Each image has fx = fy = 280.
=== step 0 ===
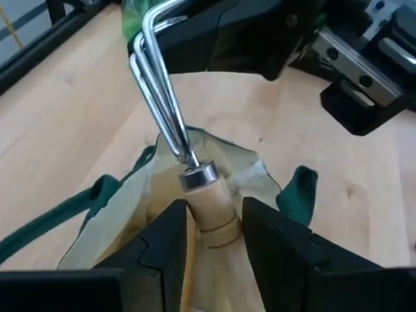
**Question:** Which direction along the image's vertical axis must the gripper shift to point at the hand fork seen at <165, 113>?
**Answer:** up

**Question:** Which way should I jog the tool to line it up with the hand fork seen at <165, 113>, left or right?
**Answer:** left

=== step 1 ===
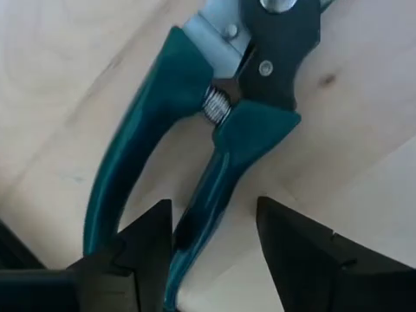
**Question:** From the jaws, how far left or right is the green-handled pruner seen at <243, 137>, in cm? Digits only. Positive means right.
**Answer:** 0.8

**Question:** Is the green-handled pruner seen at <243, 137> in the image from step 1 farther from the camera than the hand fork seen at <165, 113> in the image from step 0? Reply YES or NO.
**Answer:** NO

